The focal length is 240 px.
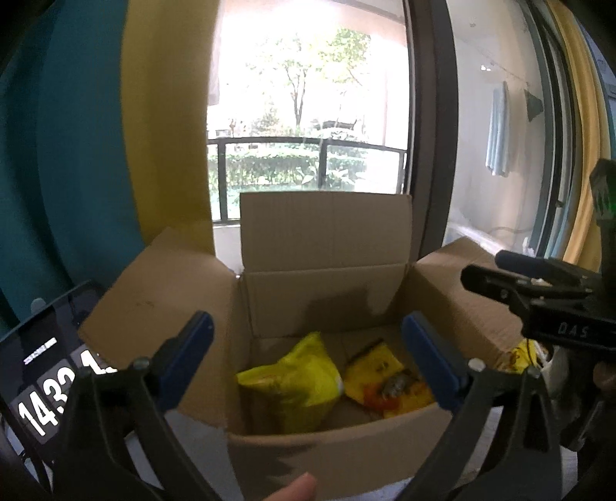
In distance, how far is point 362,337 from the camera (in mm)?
377

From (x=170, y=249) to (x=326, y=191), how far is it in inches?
8.55

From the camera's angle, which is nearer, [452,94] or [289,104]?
[452,94]

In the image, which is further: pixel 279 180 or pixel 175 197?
pixel 279 180

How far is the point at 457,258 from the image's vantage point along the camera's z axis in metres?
0.315

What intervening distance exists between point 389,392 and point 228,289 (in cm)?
24.3

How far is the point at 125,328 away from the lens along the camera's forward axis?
0.391ft

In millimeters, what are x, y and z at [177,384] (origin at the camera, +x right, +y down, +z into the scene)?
(-48, 50, 67)

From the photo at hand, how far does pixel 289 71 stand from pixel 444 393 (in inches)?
74.00

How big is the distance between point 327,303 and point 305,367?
0.444 ft

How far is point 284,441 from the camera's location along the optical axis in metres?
0.114

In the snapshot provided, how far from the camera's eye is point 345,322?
0.381 m

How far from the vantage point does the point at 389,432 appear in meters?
0.122

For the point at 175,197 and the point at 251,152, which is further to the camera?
the point at 251,152

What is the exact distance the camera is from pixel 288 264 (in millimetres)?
333

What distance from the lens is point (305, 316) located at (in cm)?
36.2

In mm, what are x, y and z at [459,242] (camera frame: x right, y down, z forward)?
(259, -12, 340)
